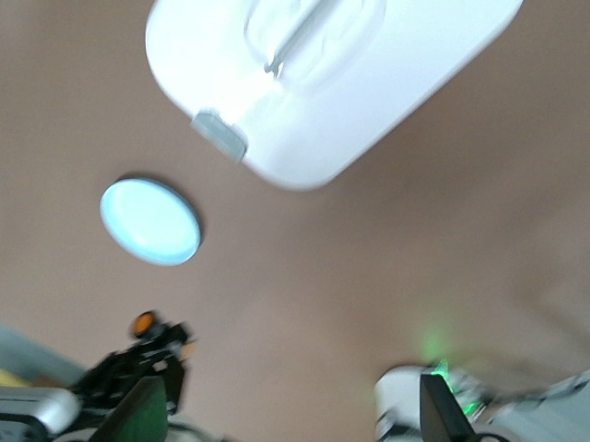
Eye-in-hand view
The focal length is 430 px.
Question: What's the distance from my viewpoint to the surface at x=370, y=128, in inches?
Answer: about 16.6 in

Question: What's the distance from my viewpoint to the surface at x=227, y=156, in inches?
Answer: about 26.7 in

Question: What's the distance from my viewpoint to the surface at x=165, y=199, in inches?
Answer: about 30.1 in

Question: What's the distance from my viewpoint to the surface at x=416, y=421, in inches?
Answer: about 31.8 in

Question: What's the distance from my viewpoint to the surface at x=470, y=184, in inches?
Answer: about 23.5 in

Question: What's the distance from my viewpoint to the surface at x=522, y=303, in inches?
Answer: about 27.7 in

